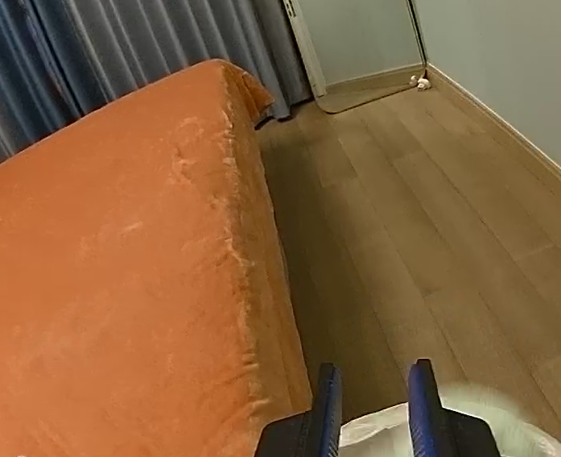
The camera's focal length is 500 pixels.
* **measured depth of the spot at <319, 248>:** 1.359 m
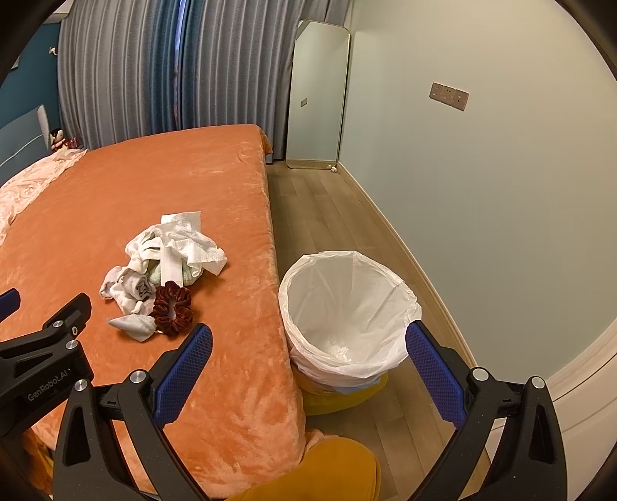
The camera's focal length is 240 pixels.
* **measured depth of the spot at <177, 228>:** 0.379 m
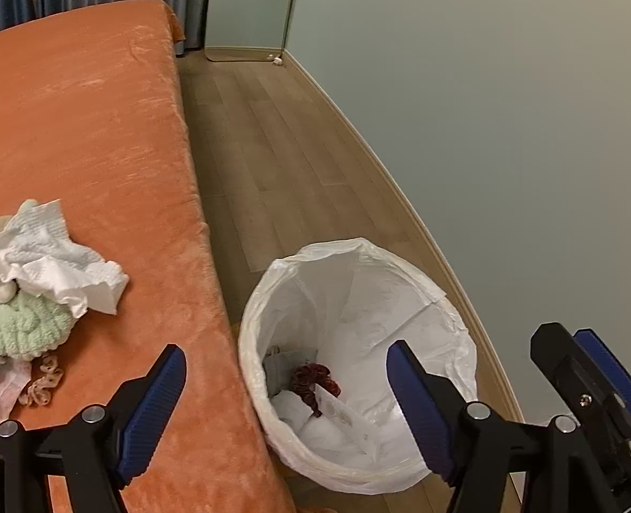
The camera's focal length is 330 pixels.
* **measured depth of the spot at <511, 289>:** 0.822 m
